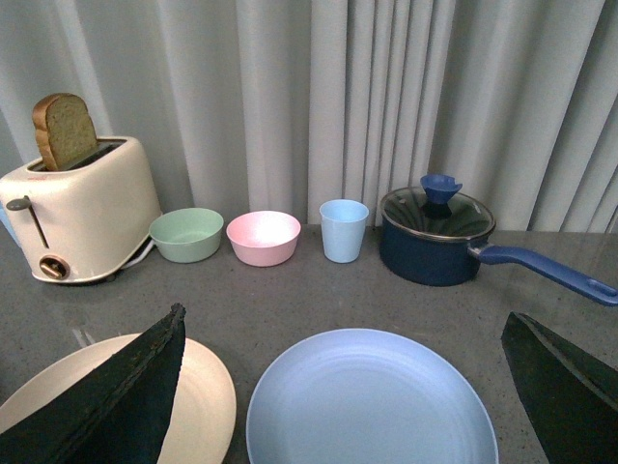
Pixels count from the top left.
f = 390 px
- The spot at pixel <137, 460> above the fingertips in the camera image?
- No.
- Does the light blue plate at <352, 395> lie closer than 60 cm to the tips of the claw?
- Yes.
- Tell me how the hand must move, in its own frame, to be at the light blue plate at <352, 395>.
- 3.7 cm right / 27.5 cm down / 18.8 cm forward.
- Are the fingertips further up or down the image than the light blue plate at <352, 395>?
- Up.
